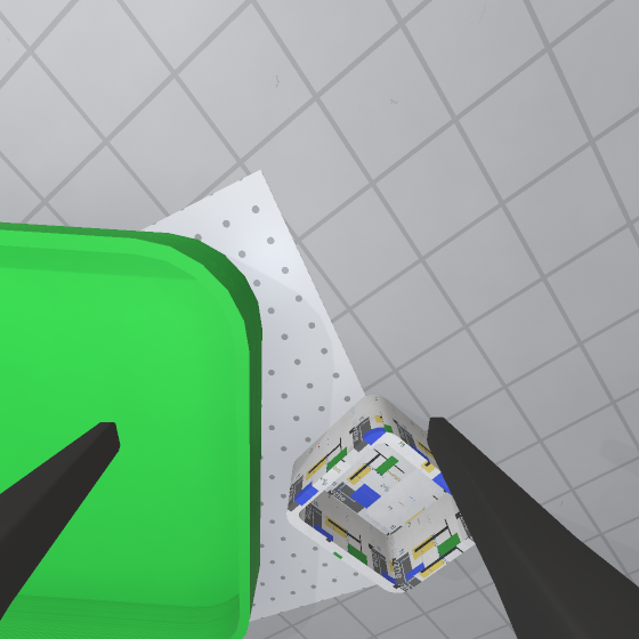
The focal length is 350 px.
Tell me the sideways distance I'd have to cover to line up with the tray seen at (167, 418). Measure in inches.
3.1 inches left.

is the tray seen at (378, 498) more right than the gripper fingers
Yep.

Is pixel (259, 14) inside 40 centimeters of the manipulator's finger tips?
Yep.

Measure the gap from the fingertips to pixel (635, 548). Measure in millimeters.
305 millimeters.

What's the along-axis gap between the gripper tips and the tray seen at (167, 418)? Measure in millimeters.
95 millimeters.

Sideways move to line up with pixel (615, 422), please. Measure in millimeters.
205 millimeters right.

